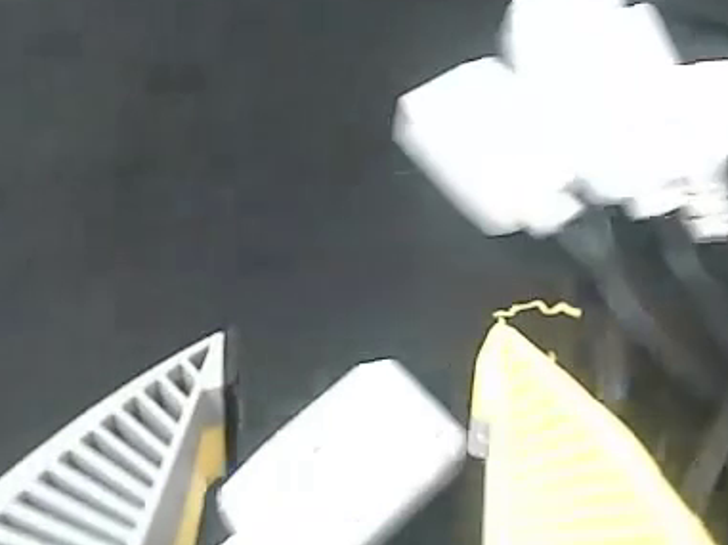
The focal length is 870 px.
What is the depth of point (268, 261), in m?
0.24
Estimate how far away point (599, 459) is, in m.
0.10
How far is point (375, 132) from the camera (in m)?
0.27
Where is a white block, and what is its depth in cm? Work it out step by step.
Location: (325, 482)
Edges: (278, 433), (379, 543)
Size in pixels = √((379 - 278)² + (543 - 433)²) = 149 px
Actual size ≈ 3.2 cm
Depth = focal length · actual size / size in pixels = 870 · 3.2 / 149 = 18.7 cm
